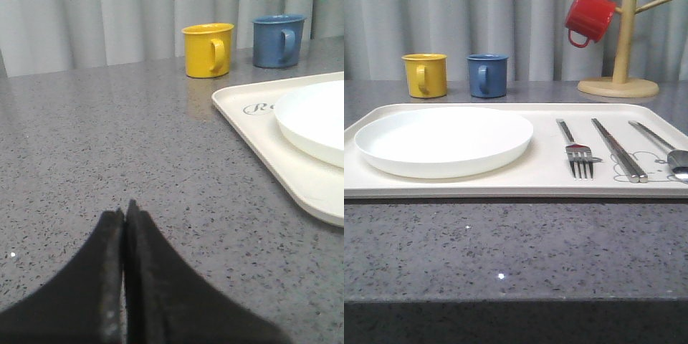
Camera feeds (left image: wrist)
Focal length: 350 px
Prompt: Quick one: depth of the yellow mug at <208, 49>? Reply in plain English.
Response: Its depth is about 20.5 inches.

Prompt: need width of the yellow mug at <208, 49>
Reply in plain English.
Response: Somewhere near 2.7 inches.

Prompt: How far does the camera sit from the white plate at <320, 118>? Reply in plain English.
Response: Roughly 13.9 inches.

